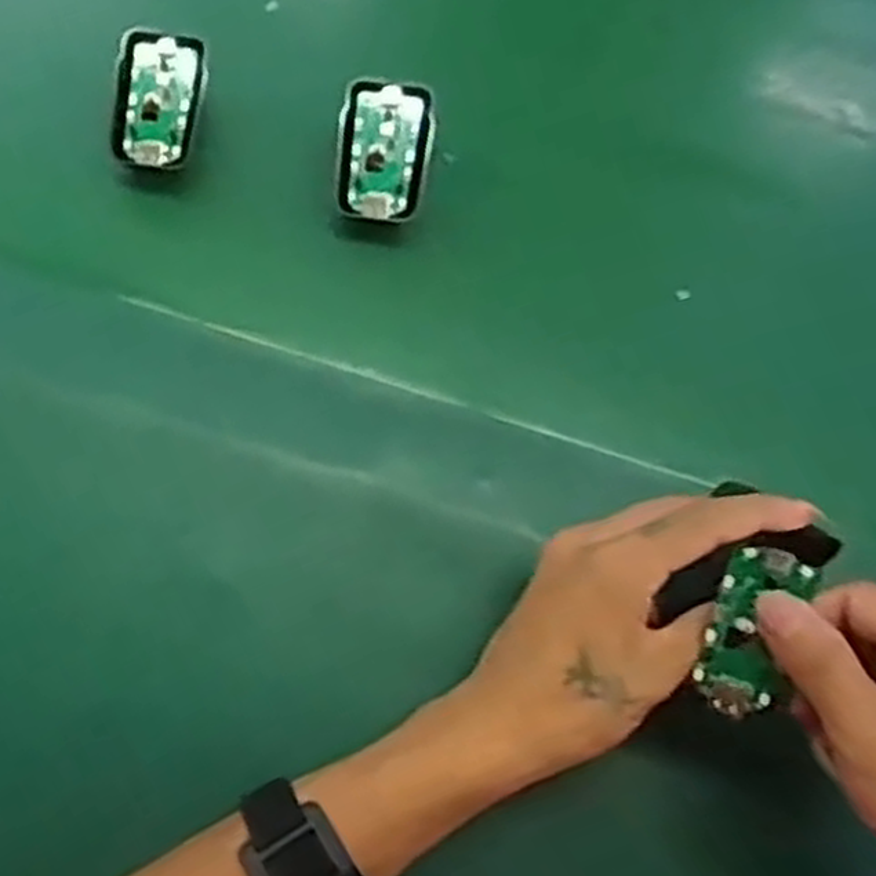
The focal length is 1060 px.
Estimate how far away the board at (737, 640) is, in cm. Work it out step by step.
Edges: (783, 551), (730, 718)
Real span ≈ 6.7 cm
Apparent span = √((783 - 730)² + (718 - 551)²) = 175 px
Distance = focal length · real span / apparent span = 1060 · 6.7 / 175 = 40.6 cm
